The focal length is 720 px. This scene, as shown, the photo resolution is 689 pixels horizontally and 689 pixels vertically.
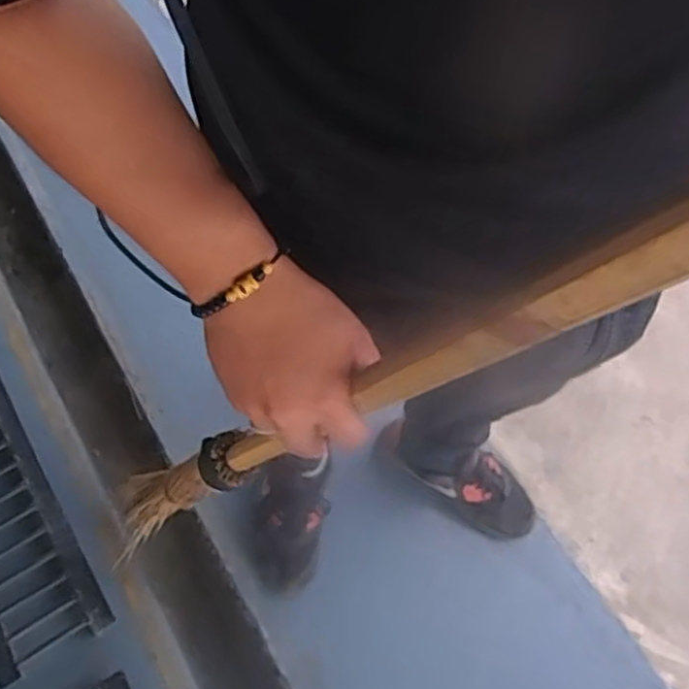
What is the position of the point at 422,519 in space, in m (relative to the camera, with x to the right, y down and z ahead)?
(0.122, 0.298, 1.327)

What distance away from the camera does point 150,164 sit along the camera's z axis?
37.6cm

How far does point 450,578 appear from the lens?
129.3 cm

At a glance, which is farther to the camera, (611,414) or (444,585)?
(611,414)

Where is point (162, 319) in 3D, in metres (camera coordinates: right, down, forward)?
(-0.351, -0.049, 1.328)

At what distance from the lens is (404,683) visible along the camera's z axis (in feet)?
3.968

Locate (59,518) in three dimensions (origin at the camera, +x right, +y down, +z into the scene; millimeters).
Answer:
(-470, 284, 1135)

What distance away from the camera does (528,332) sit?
0.308 metres

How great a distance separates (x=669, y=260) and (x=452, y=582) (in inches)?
44.42

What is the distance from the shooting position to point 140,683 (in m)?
1.089

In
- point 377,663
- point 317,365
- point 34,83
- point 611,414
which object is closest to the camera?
point 34,83

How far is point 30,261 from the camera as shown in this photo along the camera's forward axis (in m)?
1.458

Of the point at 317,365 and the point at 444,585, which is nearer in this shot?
the point at 317,365

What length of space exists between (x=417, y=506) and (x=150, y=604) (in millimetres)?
488

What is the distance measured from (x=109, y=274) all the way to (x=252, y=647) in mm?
719

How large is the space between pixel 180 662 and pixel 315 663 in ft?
0.700

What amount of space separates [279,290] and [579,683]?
1.079 meters

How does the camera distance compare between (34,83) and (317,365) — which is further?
(317,365)

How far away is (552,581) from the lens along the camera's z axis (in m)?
1.298

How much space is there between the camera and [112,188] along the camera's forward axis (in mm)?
380

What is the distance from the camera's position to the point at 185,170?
0.386 metres

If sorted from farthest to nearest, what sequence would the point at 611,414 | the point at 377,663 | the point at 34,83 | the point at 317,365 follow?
the point at 611,414, the point at 377,663, the point at 317,365, the point at 34,83

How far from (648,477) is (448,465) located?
16.82 inches
